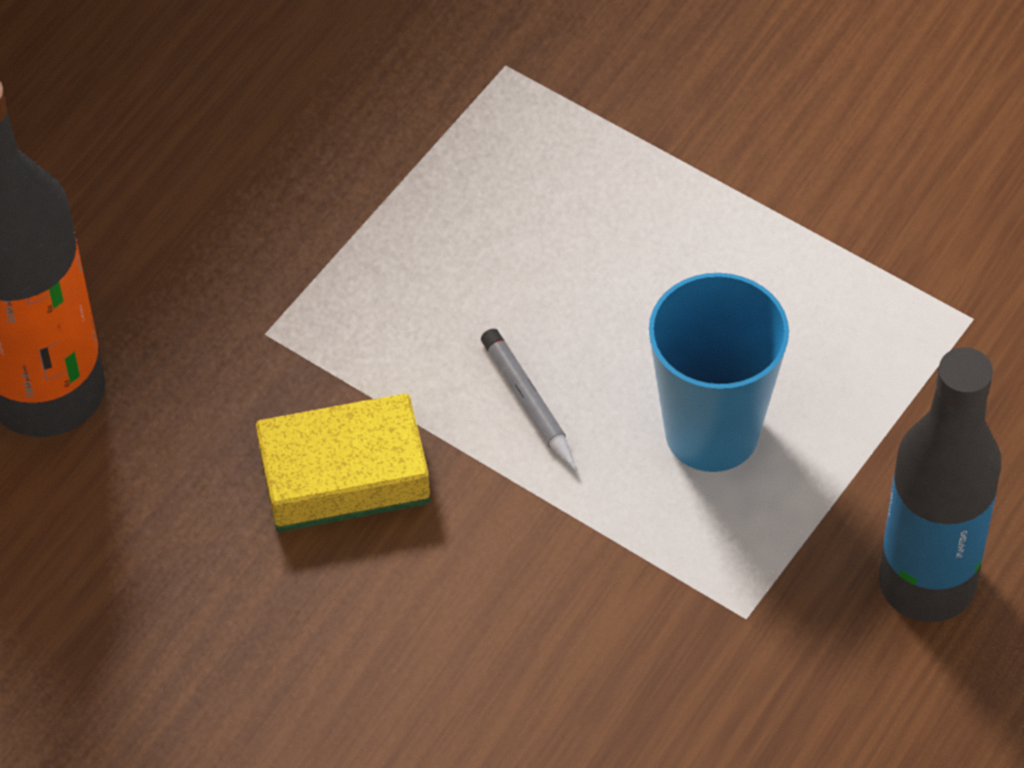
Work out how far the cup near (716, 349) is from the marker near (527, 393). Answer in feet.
0.4
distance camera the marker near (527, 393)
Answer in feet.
6.9
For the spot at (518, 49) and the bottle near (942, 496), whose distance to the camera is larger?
spot at (518, 49)
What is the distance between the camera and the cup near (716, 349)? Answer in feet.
6.8
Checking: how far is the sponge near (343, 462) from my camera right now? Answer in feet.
6.7
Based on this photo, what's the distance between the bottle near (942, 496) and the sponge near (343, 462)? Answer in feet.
1.2
